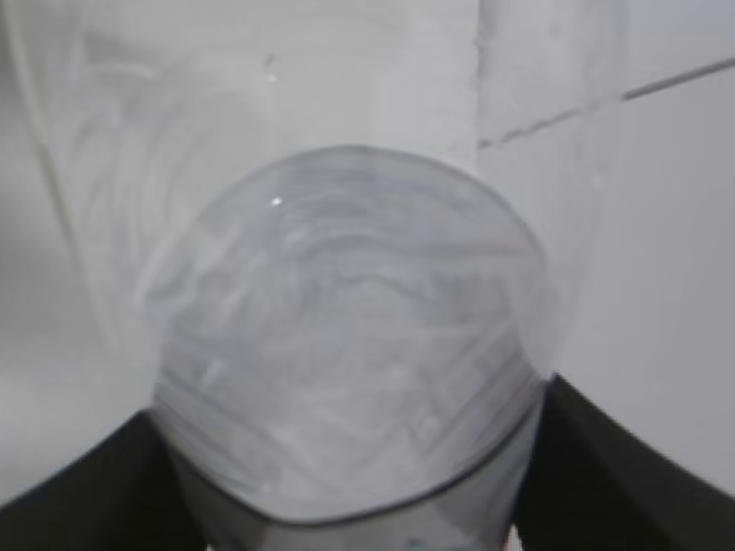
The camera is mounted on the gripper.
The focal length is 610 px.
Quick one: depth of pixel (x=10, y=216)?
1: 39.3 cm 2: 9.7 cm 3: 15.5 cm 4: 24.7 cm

4

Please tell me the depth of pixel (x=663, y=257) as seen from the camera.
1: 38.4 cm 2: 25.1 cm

1

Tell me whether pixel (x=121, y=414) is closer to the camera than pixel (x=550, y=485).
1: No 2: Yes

1

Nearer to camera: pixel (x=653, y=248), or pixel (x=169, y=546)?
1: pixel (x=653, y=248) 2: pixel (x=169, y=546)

2

